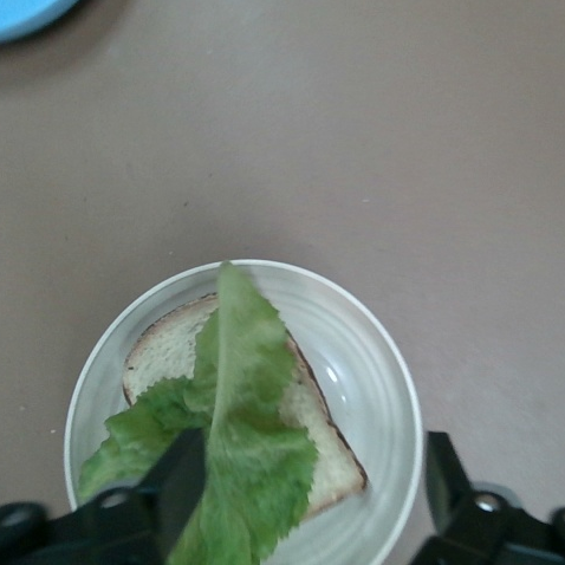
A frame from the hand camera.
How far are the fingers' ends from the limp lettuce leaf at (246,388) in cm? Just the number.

9.0

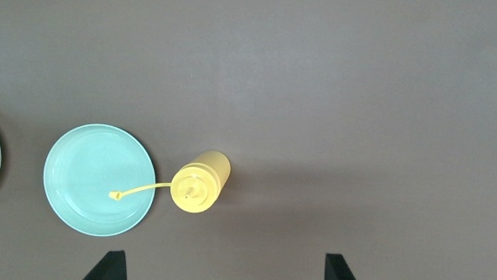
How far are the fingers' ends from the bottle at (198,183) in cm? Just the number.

27.2

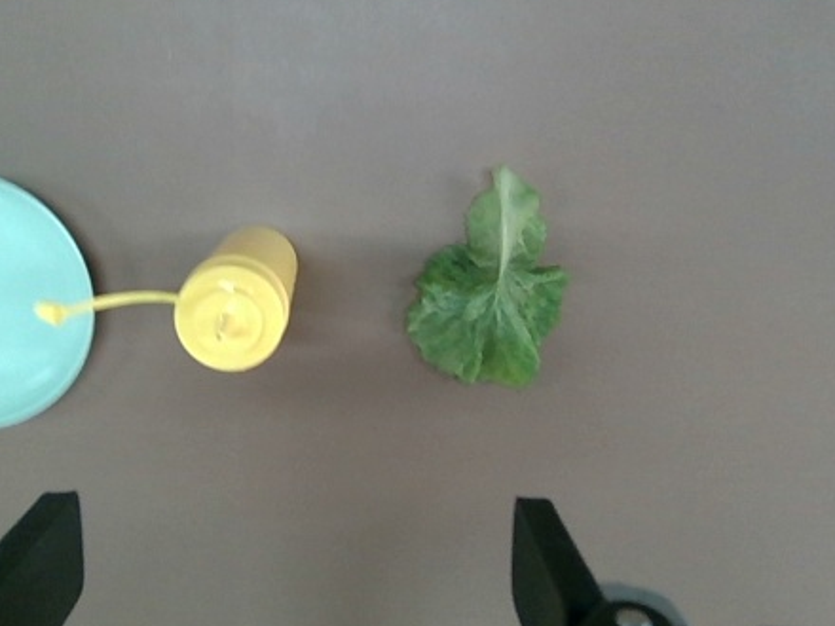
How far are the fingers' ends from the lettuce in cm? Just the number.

41.8

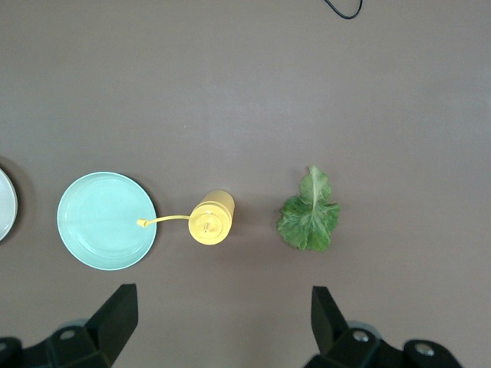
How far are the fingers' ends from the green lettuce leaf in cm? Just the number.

44.1

